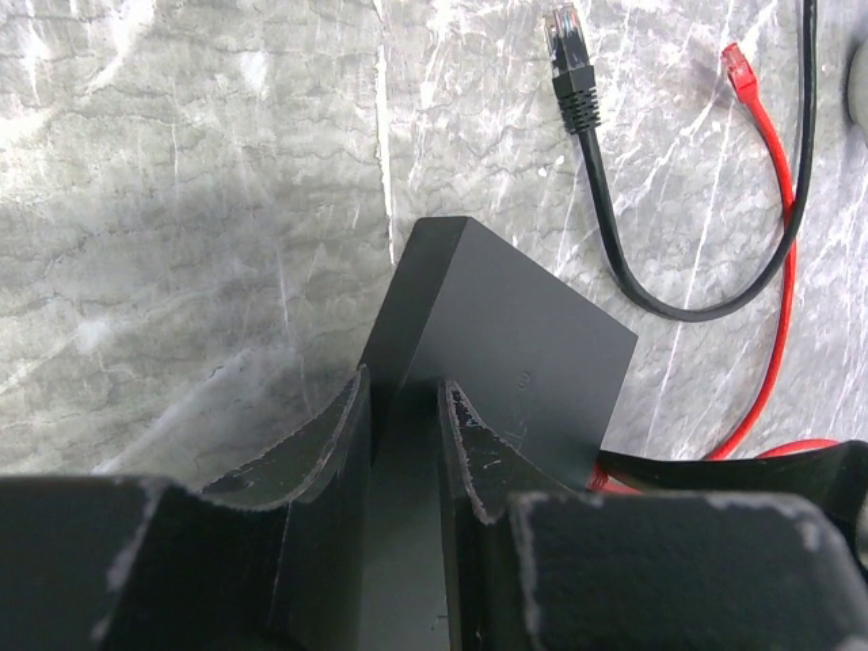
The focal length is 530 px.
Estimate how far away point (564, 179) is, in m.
0.207
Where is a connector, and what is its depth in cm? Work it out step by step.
Position in the image: (574, 80)
Opposite edges: (553, 71), (592, 66)
Size in the image = sqrt((592 - 553)**2 + (71 - 66)**2) = 39 px
Physical size ~ 1.5 cm
Distance from the camera = focal length * physical size / size in the image = 530 * 1.5 / 39 = 20.4 cm
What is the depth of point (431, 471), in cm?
8.4
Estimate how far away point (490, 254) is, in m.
0.158
